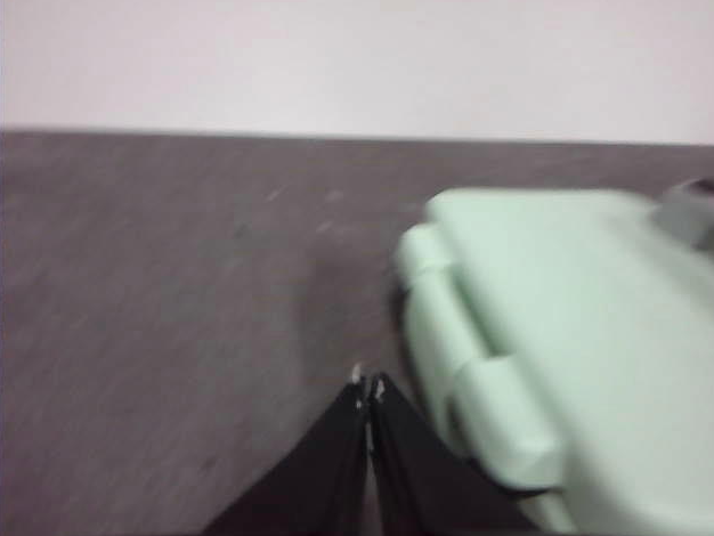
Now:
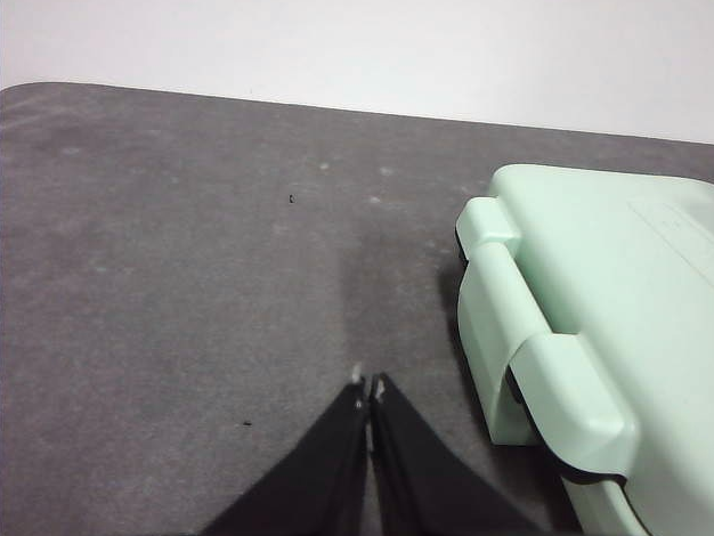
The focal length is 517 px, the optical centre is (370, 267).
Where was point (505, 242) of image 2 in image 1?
[442, 269]
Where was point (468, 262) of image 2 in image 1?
[409, 291]
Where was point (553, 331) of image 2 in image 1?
[490, 353]
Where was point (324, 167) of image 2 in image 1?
[272, 197]
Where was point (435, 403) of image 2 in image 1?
hidden
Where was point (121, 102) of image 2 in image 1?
[61, 143]
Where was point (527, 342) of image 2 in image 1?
[464, 368]
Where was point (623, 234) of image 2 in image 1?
[548, 253]
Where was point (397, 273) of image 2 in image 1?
[349, 300]
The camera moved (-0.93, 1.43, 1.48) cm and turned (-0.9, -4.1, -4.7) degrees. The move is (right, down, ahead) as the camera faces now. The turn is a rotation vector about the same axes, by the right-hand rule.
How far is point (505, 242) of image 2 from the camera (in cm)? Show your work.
In image 1: (442, 269)
Lens distortion: small
Without the rotation = (442, 269) rotated by (0.9, 4.1, 4.7) degrees = (480, 268)
Shift in y = 268 − 242 = 26 px
Pixels from centre = 268 − 267 = 1 px
Depth = (focal length × move down − pixels from centre × move ahead) ÷ shift = (517 × 1.43 − 1 × 1.48) ÷ 26 = (739.31 − 1.48) ÷ 26 = 737.83 ÷ 26 = 28.4 cm
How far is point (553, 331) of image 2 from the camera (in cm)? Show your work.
In image 1: (490, 353)
Lens distortion: small
Without the rotation = (490, 353) rotated by (0.9, 4.1, 4.7) degrees = (522, 357)
Shift in x = 522 − 553 = -31 px
Pixels from centre = 522 − 370 = 152 px
Depth = (focal length × move right − pixels from centre × move ahead) ÷ shift = (517 × (-0.93) − 152 × 1.48) ÷ (-31) = (-480.81 − 224.96) ÷ (-31) = -705.77 ÷ (-31) = 22.8 cm
